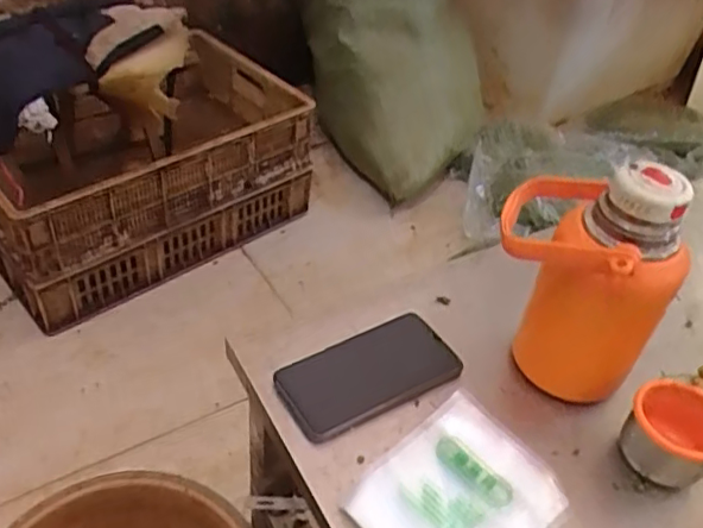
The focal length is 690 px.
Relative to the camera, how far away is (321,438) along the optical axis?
546 mm

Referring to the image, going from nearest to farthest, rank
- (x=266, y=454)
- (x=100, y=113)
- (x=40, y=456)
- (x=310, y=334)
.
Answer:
(x=310, y=334)
(x=266, y=454)
(x=40, y=456)
(x=100, y=113)

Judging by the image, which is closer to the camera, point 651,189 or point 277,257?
point 651,189

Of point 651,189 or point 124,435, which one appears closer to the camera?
point 651,189

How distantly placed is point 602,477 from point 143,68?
37.27 inches

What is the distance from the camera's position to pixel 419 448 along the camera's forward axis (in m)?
0.54

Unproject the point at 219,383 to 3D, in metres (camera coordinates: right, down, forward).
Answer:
(-0.226, 0.204, 1.165)

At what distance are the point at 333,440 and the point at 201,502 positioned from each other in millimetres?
363

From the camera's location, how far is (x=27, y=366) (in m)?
1.15

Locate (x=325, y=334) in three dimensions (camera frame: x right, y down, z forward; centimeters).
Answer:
(-2.3, 6.3, 61.7)

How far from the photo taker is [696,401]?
21.58 inches

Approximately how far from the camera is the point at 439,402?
0.59 m

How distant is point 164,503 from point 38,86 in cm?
74.1

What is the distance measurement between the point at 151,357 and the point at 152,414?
11.6 cm

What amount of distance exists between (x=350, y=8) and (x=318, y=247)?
625mm

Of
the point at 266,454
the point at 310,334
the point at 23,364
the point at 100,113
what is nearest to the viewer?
the point at 310,334

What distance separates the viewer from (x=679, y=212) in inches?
19.67

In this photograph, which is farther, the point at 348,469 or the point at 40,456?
the point at 40,456

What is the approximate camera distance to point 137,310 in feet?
4.19

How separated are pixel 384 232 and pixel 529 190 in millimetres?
986

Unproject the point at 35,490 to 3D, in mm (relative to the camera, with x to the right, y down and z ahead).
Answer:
(-473, 338, 1001)

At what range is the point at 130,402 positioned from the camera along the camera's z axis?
43.77 inches

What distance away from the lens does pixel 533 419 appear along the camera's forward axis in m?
0.60
